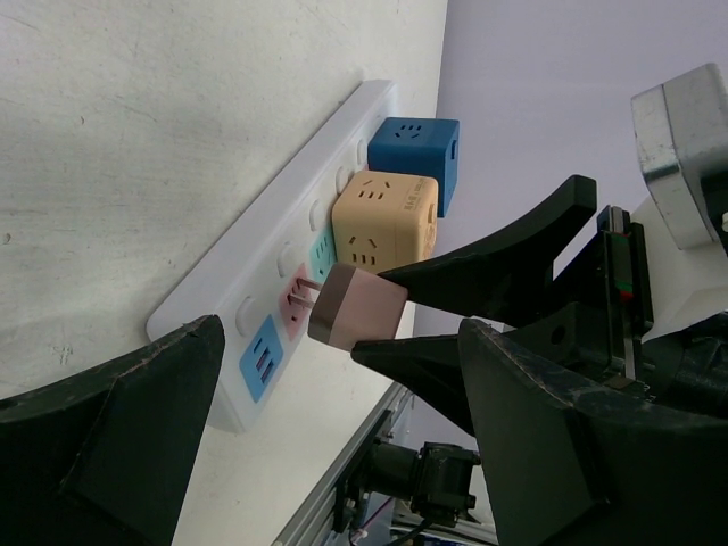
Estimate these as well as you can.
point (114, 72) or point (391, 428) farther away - Point (391, 428)
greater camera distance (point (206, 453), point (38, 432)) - Point (206, 453)
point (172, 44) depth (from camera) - 18.0 centimetres
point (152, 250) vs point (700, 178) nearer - Point (700, 178)
